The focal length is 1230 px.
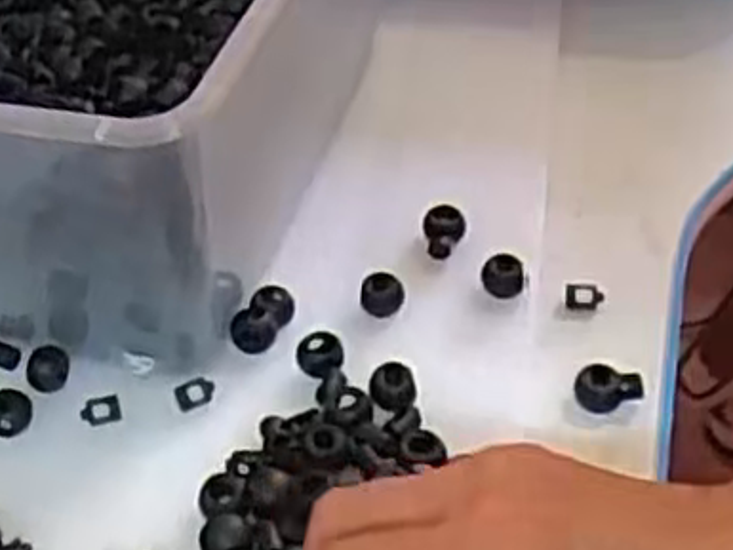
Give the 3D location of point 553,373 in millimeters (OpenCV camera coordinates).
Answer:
(69, 36, 476)

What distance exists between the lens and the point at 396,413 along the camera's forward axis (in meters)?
0.45

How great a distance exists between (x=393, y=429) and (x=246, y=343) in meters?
0.07

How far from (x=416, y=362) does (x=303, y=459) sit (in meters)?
0.06

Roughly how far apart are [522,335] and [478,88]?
0.577 feet

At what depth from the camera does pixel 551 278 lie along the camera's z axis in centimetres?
51.8

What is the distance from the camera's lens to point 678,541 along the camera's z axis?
0.31m

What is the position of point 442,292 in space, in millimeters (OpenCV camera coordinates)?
(30, 6, 498)

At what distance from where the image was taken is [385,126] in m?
0.62

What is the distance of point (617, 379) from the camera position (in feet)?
1.53

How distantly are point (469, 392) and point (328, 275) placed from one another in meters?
0.09

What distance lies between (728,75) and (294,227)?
0.24 m

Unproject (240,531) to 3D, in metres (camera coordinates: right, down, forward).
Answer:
(-0.041, 0.083, 0.409)

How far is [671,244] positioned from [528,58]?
160 millimetres

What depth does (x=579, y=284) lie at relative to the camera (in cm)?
50.9

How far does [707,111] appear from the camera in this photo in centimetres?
59.9

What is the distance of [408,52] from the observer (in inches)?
25.10

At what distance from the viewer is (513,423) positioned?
462mm
